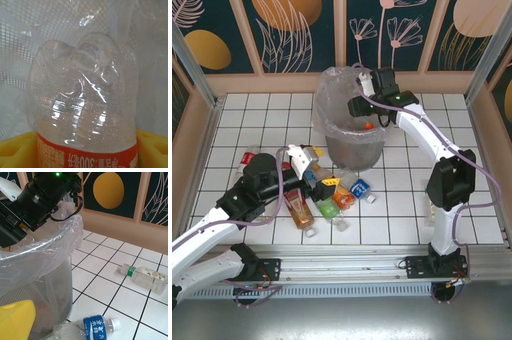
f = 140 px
What's the left-right, up-down, front-back correction to get the jaws on the blue-labelled bottle at column 91, row 328 (cm)? A rough figure will do.
Answer:
left 2 cm; down 21 cm; forward 14 cm
sideways offset the green-labelled bottle at column 145, row 277 vs gripper
Use cm. A rough figure will do.
Answer:
right 15 cm
how far is the green-labelled bottle at column 145, row 277 in front of gripper along the direction its pointing
Use cm. A rough figure will do.
Answer:
33 cm
